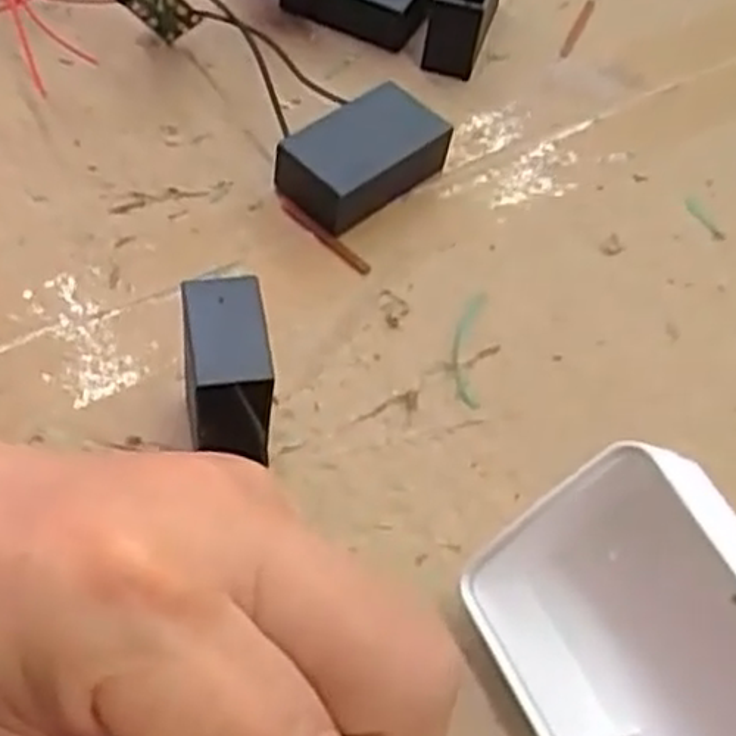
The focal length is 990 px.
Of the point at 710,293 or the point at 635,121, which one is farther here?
the point at 635,121

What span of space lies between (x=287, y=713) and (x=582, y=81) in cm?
27.7

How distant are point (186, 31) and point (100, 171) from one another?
6.9cm

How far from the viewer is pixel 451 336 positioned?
282 mm

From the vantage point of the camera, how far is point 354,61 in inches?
13.83

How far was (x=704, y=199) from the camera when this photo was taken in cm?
32.6

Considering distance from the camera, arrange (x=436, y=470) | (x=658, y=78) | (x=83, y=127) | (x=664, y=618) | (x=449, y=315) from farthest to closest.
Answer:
(x=658, y=78) > (x=83, y=127) > (x=449, y=315) > (x=436, y=470) > (x=664, y=618)

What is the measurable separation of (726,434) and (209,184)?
0.17 meters

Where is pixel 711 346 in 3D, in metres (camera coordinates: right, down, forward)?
(0.097, -0.006, 0.292)

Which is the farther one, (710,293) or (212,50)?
(212,50)

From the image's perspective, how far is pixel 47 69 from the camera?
33.3 centimetres

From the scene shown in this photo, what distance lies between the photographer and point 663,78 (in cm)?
35.8

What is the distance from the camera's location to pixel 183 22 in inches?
13.26

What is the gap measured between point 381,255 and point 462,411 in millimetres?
57

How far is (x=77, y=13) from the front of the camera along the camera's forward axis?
342mm

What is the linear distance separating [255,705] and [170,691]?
12mm

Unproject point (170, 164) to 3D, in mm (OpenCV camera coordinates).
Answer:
(-63, -64, 309)

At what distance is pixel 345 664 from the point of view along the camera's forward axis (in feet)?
0.49

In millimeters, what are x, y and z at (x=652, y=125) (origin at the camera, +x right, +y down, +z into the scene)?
(94, -80, 343)

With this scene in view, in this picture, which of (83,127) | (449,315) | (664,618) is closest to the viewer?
(664,618)

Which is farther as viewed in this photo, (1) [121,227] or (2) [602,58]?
(2) [602,58]

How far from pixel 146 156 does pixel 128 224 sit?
0.091 feet

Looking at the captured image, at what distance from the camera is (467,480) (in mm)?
257
